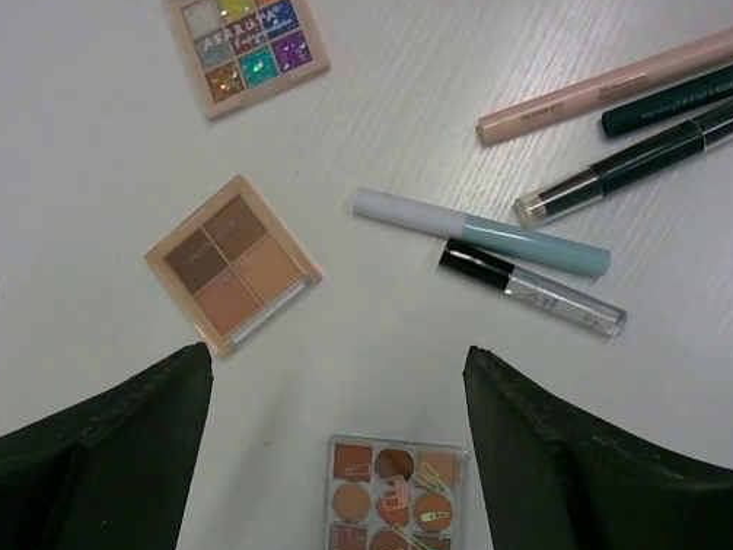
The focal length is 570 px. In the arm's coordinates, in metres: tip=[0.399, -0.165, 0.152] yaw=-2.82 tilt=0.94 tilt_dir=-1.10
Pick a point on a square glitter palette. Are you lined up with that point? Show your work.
Square glitter palette: at (247, 28)
Spot straight below the gripper: (404, 339)
Gap right in the image ~ -0.078 m
Gap up in the image ~ 0.162 m
Image right, in the arm's axes = (cos(yaw), sin(yaw)) = (cos(-2.82), sin(-2.82)) = (-0.949, -0.316)
Image up, in the arm's axes = (-sin(yaw), cos(yaw)) = (0.316, -0.949)
Move = gap right * image right + gap up * image up = -0.078 * (-0.949, -0.316) + 0.162 * (0.316, -0.949) = (0.125, -0.129) m
New position = tip + move = (0.399, -0.165) + (0.125, -0.129) = (0.524, -0.294) m
Length of the move = sqrt(0.125**2 + (-0.129)**2) = 0.180 m
Lined up (within 0.02 m)? 0.180 >= 0.02, so no
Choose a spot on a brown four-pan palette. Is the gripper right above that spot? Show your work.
Brown four-pan palette: at (233, 264)
Spot straight below the gripper: (404, 339)
Gap right in the image ~ -0.086 m
Gap up in the image ~ 0.039 m
Image right, in the arm's axes = (cos(yaw), sin(yaw)) = (cos(-2.82), sin(-2.82)) = (-0.949, -0.316)
Image up, in the arm's axes = (-sin(yaw), cos(yaw)) = (0.316, -0.949)
Move = gap right * image right + gap up * image up = -0.086 * (-0.949, -0.316) + 0.039 * (0.316, -0.949) = (0.094, -0.010) m
New position = tip + move = (0.399, -0.165) + (0.094, -0.010) = (0.493, -0.175) m
Length of the move = sqrt(0.094**2 + (-0.010)**2) = 0.095 m
Lined up (within 0.02 m)? 0.095 >= 0.02, so no
